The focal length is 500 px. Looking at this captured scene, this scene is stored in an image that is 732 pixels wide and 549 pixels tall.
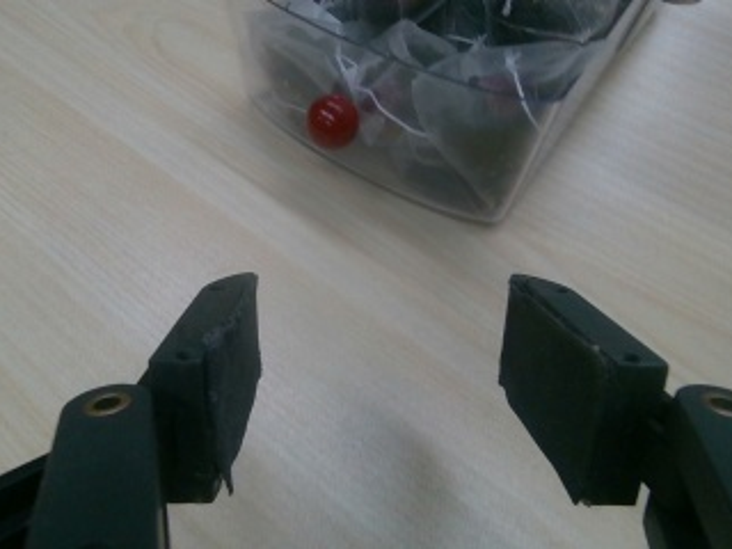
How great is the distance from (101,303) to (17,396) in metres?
0.034

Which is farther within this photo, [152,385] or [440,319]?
[440,319]

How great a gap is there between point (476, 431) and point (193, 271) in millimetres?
100

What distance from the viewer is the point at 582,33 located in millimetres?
154

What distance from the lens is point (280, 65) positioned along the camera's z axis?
167 millimetres

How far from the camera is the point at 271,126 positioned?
20.2 cm

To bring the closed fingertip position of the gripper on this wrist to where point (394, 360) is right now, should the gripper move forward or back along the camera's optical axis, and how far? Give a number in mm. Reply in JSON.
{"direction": "forward", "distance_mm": 37}

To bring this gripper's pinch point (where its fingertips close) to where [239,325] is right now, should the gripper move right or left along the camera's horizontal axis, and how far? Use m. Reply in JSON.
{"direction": "left", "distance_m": 0.023}

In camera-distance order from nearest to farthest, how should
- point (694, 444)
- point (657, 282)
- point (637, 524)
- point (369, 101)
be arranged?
1. point (694, 444)
2. point (637, 524)
3. point (369, 101)
4. point (657, 282)

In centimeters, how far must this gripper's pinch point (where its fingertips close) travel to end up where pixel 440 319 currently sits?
5.3

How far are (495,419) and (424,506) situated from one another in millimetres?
32

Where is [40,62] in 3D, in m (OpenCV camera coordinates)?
(-0.145, -0.094, 0.211)

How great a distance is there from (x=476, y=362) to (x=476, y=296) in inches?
0.95

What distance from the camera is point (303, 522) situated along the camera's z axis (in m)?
0.122

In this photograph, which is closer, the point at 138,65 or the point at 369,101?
the point at 369,101

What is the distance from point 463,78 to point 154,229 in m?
0.111

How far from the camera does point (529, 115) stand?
0.452 feet

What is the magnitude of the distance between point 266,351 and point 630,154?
178 millimetres

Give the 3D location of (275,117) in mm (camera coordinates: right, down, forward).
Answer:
(-36, -63, 198)

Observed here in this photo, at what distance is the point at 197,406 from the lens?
0.224ft

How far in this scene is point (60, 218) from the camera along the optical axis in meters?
0.164

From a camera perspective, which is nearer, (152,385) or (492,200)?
(152,385)

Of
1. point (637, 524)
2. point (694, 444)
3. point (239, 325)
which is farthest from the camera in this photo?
point (637, 524)

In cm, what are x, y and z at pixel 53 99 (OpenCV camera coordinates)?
(-13.0, -7.3, 19.8)

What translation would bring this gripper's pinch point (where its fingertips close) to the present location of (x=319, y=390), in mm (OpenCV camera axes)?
(-15, 27, 29)

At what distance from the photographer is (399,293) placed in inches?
6.44

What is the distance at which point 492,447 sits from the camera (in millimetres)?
139
